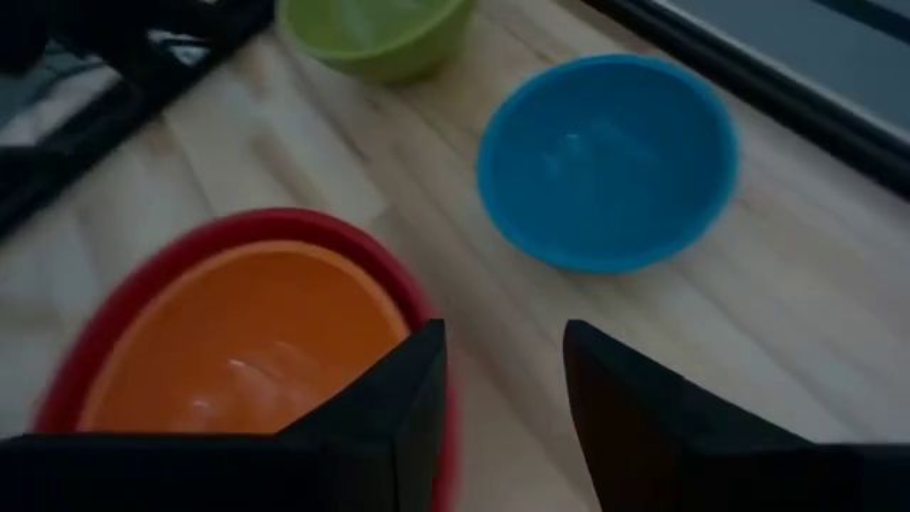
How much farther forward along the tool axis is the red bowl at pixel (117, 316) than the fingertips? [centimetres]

The red bowl at pixel (117, 316) is 17.1 cm ahead.

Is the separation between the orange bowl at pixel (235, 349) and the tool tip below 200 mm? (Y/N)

N

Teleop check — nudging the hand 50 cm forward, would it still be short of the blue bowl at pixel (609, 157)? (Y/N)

N

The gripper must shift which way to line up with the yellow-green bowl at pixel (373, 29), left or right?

Left, as far as I can tell.

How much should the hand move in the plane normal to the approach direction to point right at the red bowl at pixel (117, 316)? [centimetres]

In the gripper's frame, pointing the fingers straight at the red bowl at pixel (117, 316) calls for a shift of 23.4 cm left and 8.5 cm down.

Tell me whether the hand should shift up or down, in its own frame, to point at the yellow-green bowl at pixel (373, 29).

In gripper coordinates, pointing straight at the yellow-green bowl at pixel (373, 29) requires the gripper to move up.

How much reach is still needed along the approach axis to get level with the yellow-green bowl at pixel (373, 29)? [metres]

Still 0.412 m.

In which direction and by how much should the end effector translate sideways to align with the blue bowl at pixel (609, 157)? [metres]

Around 0.103 m right.

